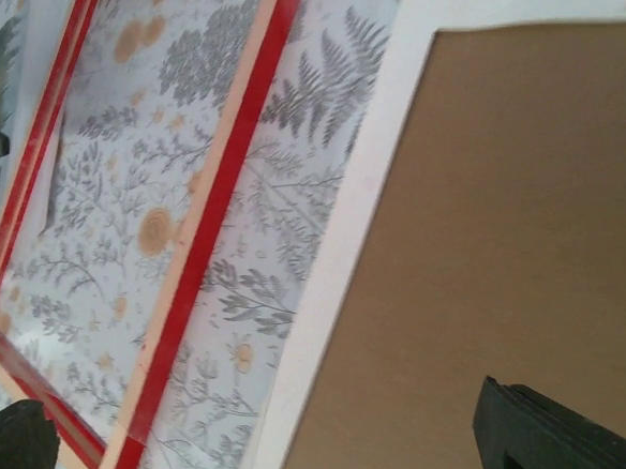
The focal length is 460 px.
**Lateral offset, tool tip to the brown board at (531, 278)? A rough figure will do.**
Right by 0.11 metres

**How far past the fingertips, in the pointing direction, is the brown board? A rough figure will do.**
0.10 metres

